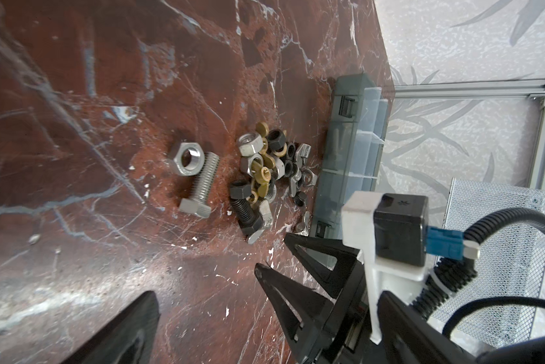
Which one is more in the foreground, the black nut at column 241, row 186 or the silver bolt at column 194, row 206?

silver bolt

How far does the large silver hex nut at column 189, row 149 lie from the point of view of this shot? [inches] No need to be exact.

7

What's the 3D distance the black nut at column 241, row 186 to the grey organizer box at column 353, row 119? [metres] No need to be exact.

0.22

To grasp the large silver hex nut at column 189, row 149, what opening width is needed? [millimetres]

28

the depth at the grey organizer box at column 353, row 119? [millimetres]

337

